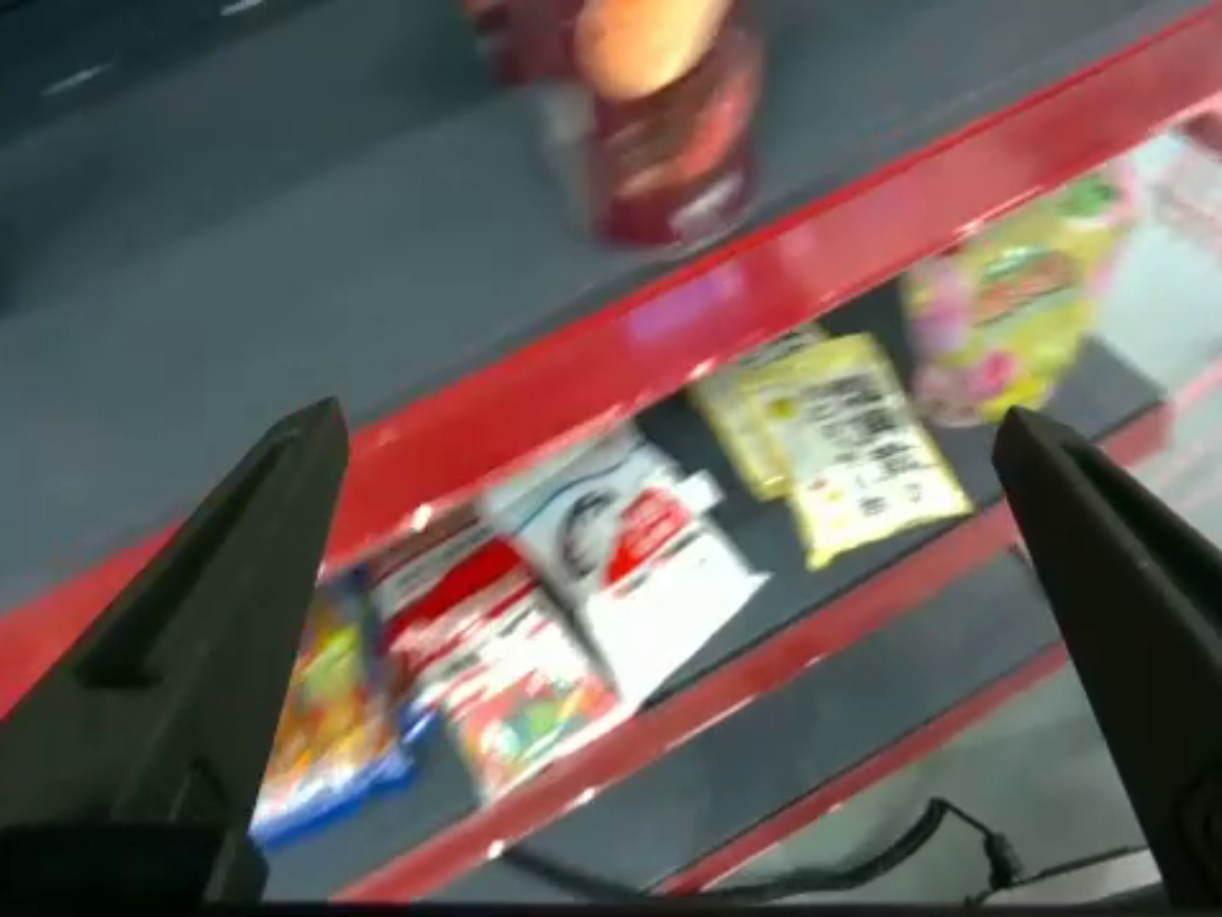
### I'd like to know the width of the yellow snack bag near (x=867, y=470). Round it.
12 cm

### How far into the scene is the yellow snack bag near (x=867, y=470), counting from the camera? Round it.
68 cm

